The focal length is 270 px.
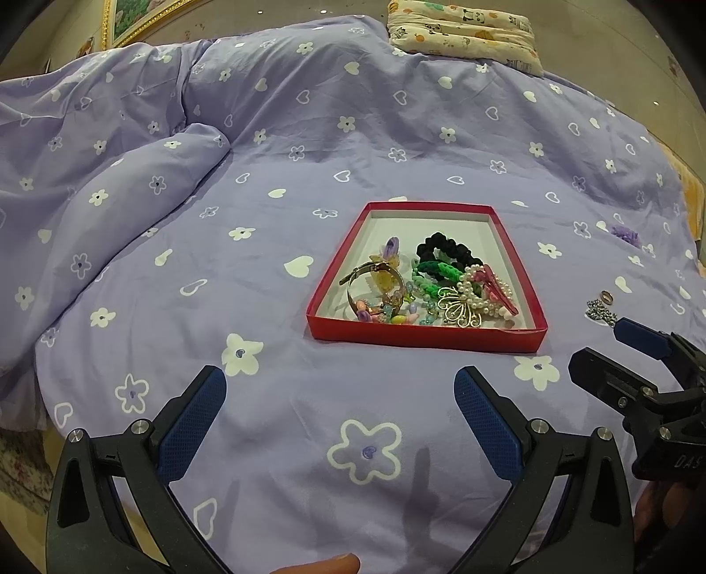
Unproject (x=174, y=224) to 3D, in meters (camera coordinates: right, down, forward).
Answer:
(-0.337, -0.134, 0.471)

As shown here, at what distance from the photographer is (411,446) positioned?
136 mm

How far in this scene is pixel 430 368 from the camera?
186 mm

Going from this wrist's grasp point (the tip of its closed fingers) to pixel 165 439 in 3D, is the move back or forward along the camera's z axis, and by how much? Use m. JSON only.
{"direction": "back", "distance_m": 0.071}

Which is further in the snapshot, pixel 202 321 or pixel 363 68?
pixel 363 68

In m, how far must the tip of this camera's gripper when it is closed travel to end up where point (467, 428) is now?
0.092

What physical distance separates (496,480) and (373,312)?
0.551 feet

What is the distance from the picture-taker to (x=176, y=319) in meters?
0.264

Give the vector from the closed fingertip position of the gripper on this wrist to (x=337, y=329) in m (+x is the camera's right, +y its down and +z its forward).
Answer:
(-0.003, -0.002, 0.100)

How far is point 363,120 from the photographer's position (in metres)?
0.546

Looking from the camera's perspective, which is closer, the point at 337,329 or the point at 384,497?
the point at 384,497

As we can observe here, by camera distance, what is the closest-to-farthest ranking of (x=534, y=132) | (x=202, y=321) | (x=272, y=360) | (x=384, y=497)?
1. (x=384, y=497)
2. (x=272, y=360)
3. (x=202, y=321)
4. (x=534, y=132)

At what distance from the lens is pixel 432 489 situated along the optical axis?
0.378 feet

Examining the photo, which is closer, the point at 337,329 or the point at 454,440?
the point at 454,440

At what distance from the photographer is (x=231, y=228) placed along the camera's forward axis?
43.4cm

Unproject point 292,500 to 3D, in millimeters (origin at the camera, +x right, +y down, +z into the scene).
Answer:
(-28, 123, 123)

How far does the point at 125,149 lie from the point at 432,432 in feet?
2.813

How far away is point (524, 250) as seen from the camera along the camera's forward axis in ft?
1.073

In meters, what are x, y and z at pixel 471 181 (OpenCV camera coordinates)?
(0.273, -0.227, 0.491)

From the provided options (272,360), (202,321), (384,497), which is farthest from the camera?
(202,321)

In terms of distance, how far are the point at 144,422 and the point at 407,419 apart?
0.464ft

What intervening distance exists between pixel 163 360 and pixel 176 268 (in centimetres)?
17.4

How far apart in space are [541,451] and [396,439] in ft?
0.331

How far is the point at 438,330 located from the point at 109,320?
38.6 centimetres

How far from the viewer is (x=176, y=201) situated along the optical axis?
0.523m

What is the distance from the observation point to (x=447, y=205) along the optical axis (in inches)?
16.10

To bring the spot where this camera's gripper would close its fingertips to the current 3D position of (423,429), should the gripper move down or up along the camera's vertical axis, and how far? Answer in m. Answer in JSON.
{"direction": "down", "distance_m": 0.048}
